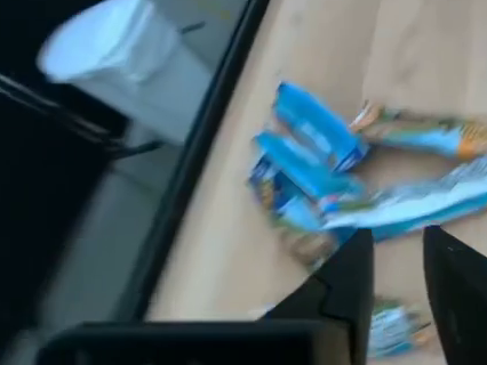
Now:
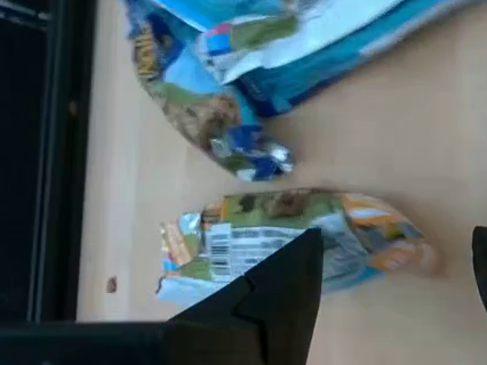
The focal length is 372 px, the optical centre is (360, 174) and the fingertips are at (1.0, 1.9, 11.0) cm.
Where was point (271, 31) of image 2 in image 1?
[361, 207]
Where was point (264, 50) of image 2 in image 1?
[356, 216]
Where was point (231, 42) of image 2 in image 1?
[337, 208]
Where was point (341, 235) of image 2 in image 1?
[398, 320]
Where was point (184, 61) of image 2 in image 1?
[295, 206]
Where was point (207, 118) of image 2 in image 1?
[317, 246]
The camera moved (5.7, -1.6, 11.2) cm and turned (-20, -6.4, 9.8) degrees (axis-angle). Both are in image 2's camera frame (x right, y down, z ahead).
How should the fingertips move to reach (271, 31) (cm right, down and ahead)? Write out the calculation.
In image 1: (361, 207)
Lens distortion: small
With the camera's turn undone = (361, 207) rotated by (20, 6.4, -9.8) degrees = (398, 71)
Shift in x = 398 - 271 = 127 px
Pixels from centre = 398 - 360 = 38 px
Depth = (focal length * move right - pixels from centre * move ahead) / shift = (372 * 5.7 - 38 * 11.2) / 127 = (2120.4 - 425.6) / 127 = 1694.8 / 127 = 13.3 cm
Right of the camera = (x - centre x) * depth / focal length = (271 - 360) * 13.3 / 372 = -3.2 cm
Down from the camera = (y - centre y) * depth / focal length = (31 - 174) * 13.3 / 372 = -5.1 cm
Offset = (right, down, depth) - fingertips = (-3.2, -5.1, 13.3) - (1.0, 1.9, 11.0) = (-4.2, -7.0, 2.3) cm
If I closed now, would that point be between the fingertips? no
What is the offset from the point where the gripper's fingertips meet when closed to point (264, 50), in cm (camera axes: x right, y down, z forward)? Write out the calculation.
In image 1: (356, 216)
Lens distortion: small
With the camera's turn undone = (356, 216) rotated by (20, 6.4, -9.8) degrees = (394, 81)
Shift in x = 394 - 264 = 130 px
Pixels from centre = 394 - 360 = 34 px
Depth = (focal length * move right - pixels from centre * move ahead) / shift = (372 * 5.7 - 34 * 11.2) / 130 = (2120.4 - 380.8) / 130 = 1739.6 / 130 = 13.4 cm
Right of the camera = (x - centre x) * depth / focal length = (264 - 360) * 13.4 / 372 = -3.5 cm
Down from the camera = (y - centre y) * depth / focal length = (50 - 174) * 13.4 / 372 = -4.5 cm
Offset = (right, down, depth) - fingertips = (-3.5, -4.5, 13.4) - (1.0, 1.9, 11.0) = (-4.5, -6.4, 2.4) cm
If I closed now, would that point be between the fingertips? no
